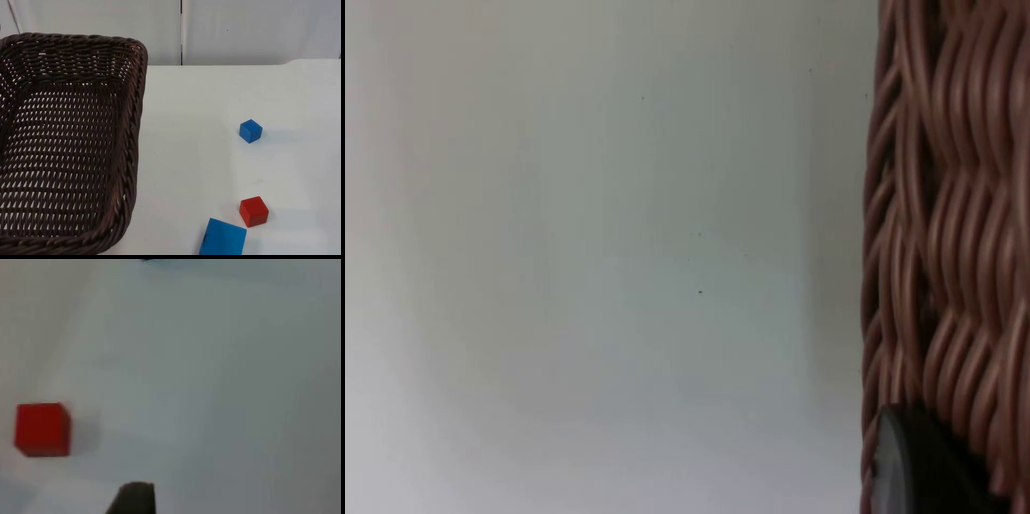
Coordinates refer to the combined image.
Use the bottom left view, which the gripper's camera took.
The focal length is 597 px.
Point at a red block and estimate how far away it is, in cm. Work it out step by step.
Position in the image: (43, 428)
Edge pixels: (15, 429), (71, 429)
Apparent span = 71 - 15 = 56 px
Real span ≈ 3.7 cm
Depth = focal length · real span / apparent span = 597 · 3.7 / 56 = 39.4 cm
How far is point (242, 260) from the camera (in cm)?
46.1
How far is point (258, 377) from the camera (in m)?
0.42
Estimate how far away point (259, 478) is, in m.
0.39
